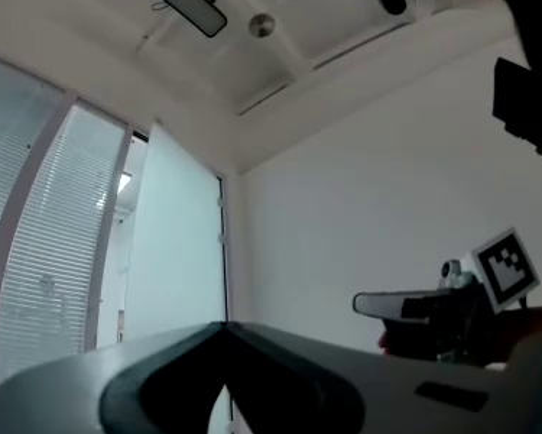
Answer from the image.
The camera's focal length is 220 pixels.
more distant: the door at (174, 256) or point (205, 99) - point (205, 99)
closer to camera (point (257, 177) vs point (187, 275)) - point (187, 275)
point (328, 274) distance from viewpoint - 1.46m
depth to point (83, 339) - 0.64m
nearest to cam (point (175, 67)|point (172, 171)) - point (172, 171)
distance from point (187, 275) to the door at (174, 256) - 0.15m
